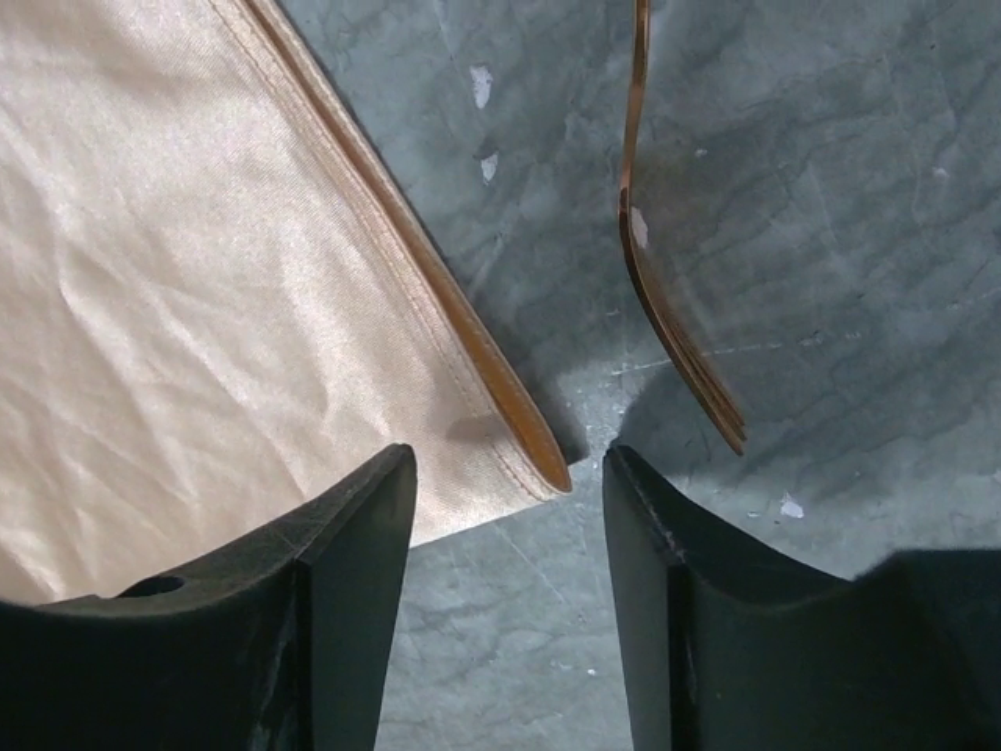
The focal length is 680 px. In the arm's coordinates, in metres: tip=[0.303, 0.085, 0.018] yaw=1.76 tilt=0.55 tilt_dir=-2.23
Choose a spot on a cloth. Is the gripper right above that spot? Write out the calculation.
Cloth: pixel (169, 324)
Going straight down, the gripper lands at: (523, 439)
Gap right in the picture ≈ -0.103 m
Gap up in the picture ≈ 0.013 m
Picture right, in the arm's axes = (cos(yaw), sin(yaw)) = (cos(1.76), sin(1.76)) = (-0.188, 0.982)
Picture up, in the arm's axes = (-sin(yaw), cos(yaw)) = (-0.982, -0.188)
Move = gap right * picture right + gap up * picture up = -0.103 * (-0.188, 0.982) + 0.013 * (-0.982, -0.188) = (0.007, -0.104) m
Target = tip + move = (0.303, 0.085) + (0.007, -0.104) = (0.310, -0.019) m
Length of the move = sqrt(0.007^2 + (-0.104)^2) = 0.104 m
Lined up (within 0.02 m)? 0.104 >= 0.02, so no
